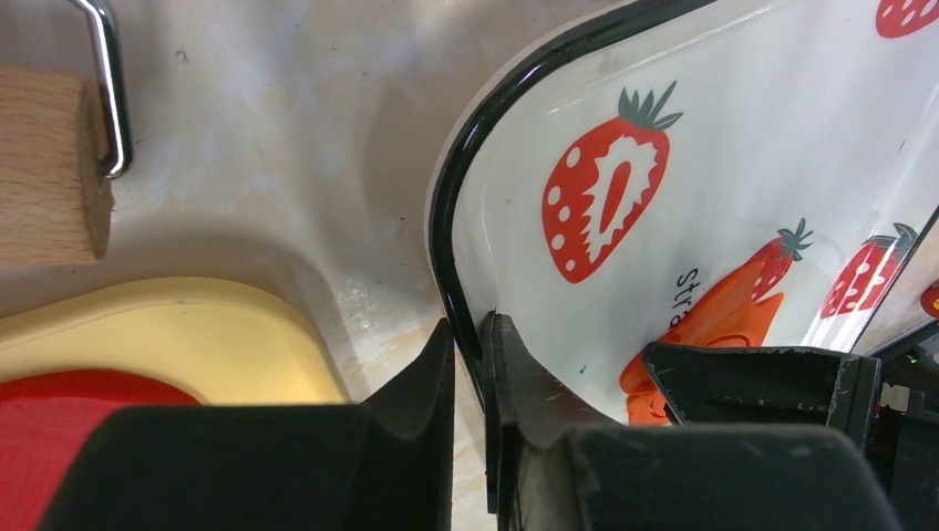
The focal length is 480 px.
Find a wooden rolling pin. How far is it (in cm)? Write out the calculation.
Pixel: (57, 199)
Endpoints: (56, 72), (56, 263)
Size in pixels = 263 − 72 = 191 px
True size ≈ 2.9 cm
Depth = focal length × true size ÷ size in pixels = 480 × 2.9 ÷ 191 = 7.3 cm
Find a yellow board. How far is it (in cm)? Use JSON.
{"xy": [204, 334], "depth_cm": 12.1}
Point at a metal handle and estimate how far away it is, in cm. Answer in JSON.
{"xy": [102, 22], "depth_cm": 6.8}
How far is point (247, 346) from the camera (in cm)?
12.9
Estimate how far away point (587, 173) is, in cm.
14.0
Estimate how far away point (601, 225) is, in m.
0.157
